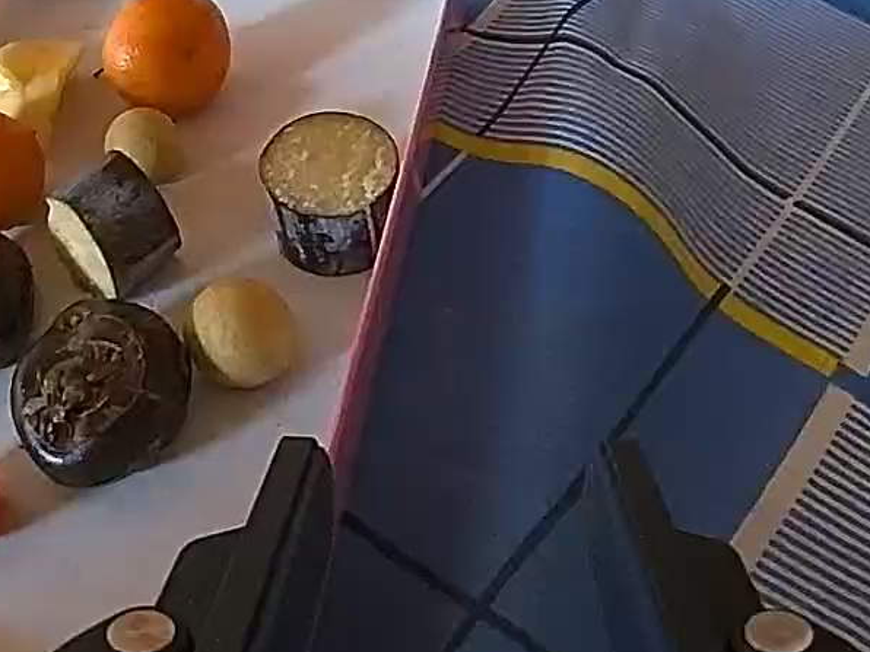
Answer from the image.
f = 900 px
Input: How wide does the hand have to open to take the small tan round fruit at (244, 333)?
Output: 0.024 m
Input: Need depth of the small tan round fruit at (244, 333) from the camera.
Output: 0.197 m
